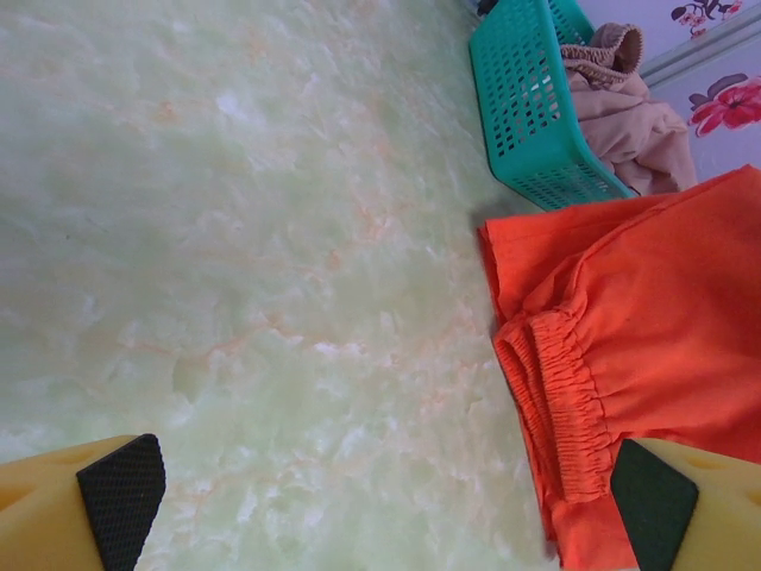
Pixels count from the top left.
Prompt: To withdraw sideways from the orange shorts seen at (627,300), should the gripper move to the left or to the right?
Response: Left.

Prompt: Horizontally in the frame, is the hand to the right or left of the basket seen at (540,154)?
Response: Left.

Prompt: Using the orange shorts seen at (627,300) as the origin, is the basket seen at (540,154) up or down along the image's vertical axis?
Response: Up.

